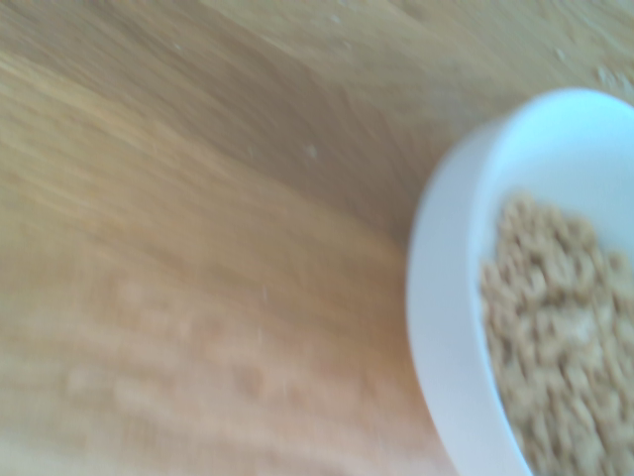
Tell me how far into the scene the surface at <539, 234> sits, measured from the camera.
(a) 44.3cm
(b) 146.6cm
(c) 24.4cm
(d) 80.6cm
c
Guess how far the surface at <218, 143> is from the lens.
(a) 20.8cm
(b) 13.2cm
a
What depth would a depth sensor at the camera report for the surface at <418, 106>?
(a) 25.8cm
(b) 8.0cm
(c) 14.4cm
a
Is the surface at <286, 391> at less than 9cm from the camera?
(a) No
(b) Yes
a
